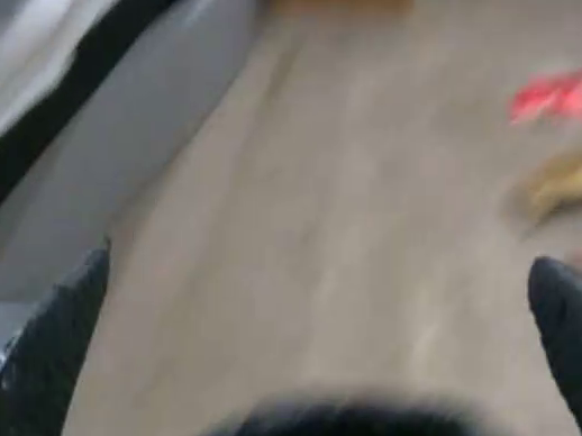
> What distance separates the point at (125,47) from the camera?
The point at (125,47) sits 0.914 metres from the camera.
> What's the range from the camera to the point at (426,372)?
Relative to the camera, the point at (426,372) sits at a depth of 0.708 metres.
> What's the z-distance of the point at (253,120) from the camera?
The camera sees the point at (253,120) at a depth of 1.158 metres.
